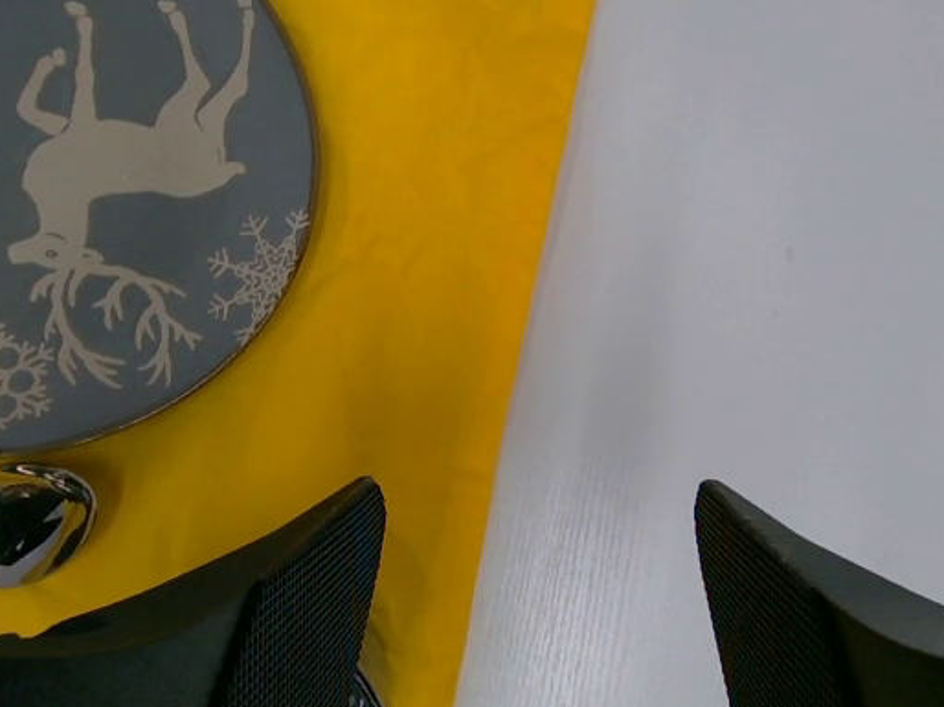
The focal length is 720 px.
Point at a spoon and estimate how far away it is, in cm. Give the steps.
Position in the image: (24, 513)
Opposite edges: (27, 465), (27, 581)
Apparent size = 581 - 465 = 116 px
Physical size ≈ 3.8 cm
Depth = focal length * physical size / apparent size = 720 * 3.8 / 116 = 23.6 cm
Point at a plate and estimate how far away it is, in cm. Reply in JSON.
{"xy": [138, 144], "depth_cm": 26.3}
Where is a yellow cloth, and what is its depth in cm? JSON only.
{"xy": [381, 373], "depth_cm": 27.8}
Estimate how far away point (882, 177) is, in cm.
33.1
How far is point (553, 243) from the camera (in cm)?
29.8
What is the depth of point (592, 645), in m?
0.29
